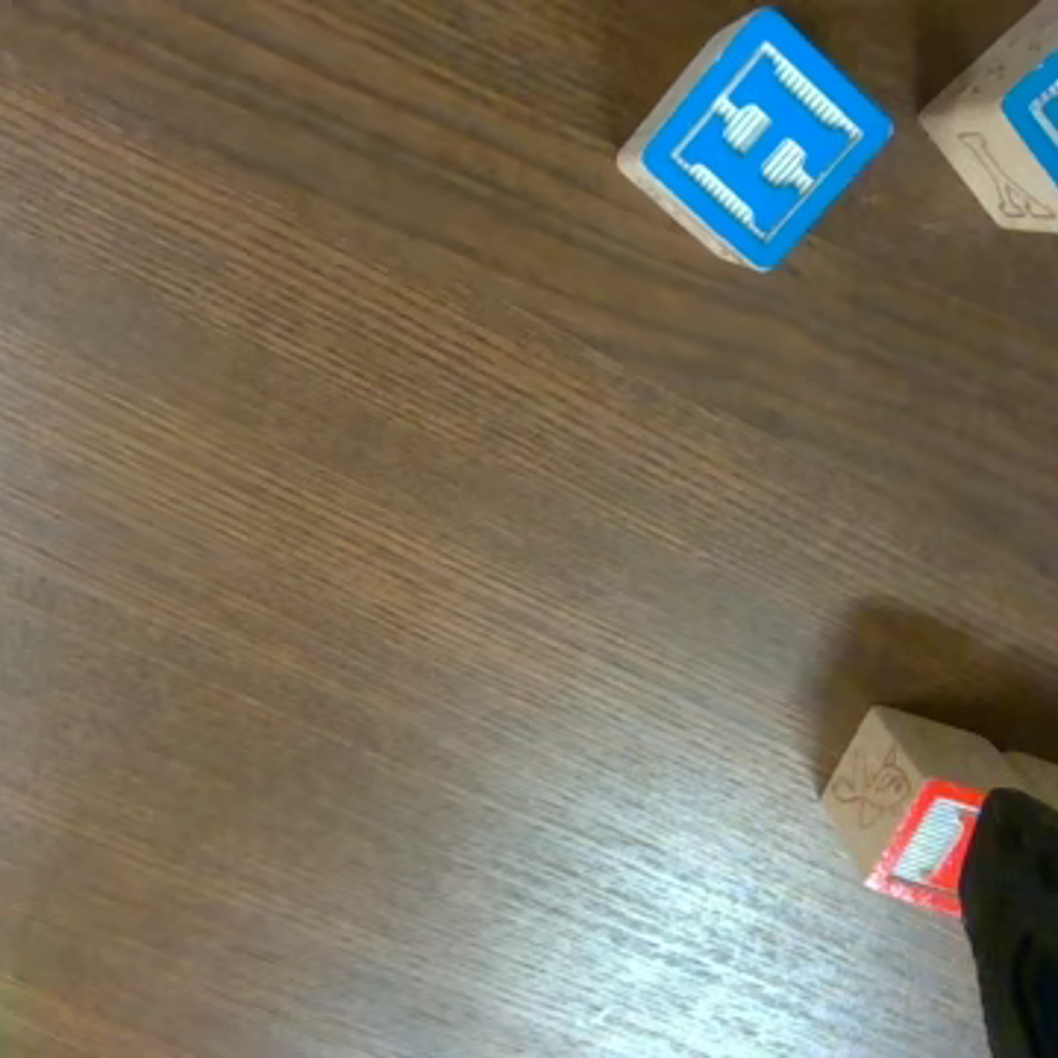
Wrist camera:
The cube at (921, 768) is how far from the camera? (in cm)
Approx. 19.5 cm.
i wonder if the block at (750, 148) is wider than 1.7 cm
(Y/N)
Y.
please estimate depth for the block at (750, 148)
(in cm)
Approx. 15.4 cm.
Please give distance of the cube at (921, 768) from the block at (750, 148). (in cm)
Approx. 12.8 cm.
